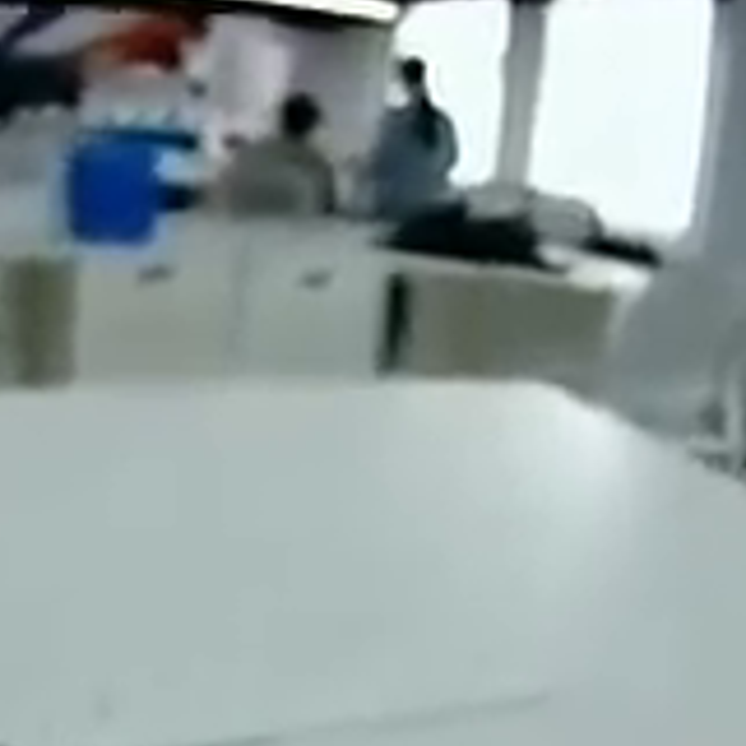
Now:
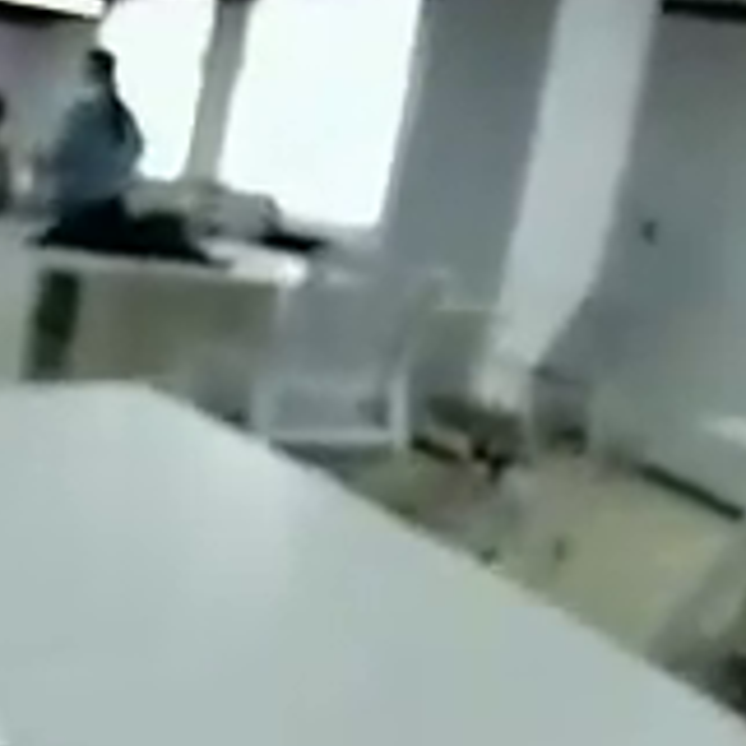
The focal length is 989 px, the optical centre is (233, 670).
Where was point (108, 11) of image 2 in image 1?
[402, 16]
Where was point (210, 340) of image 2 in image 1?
[547, 346]
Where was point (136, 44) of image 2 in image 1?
[435, 49]
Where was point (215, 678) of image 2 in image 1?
[694, 638]
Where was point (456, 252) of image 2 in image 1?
out of view
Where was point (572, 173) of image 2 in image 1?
out of view
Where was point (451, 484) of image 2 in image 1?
out of view
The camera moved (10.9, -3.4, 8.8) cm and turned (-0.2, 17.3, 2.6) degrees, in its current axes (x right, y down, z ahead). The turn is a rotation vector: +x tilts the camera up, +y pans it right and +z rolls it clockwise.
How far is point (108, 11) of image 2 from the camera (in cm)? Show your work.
Match in image 1: (402, 16)
Lens distortion: too large to triangulate
Estimated depth ≈ 542.1 cm
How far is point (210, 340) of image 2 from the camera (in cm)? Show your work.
Match in image 1: (547, 346)
Lens distortion: too large to triangulate
Estimated depth ≈ 264.8 cm
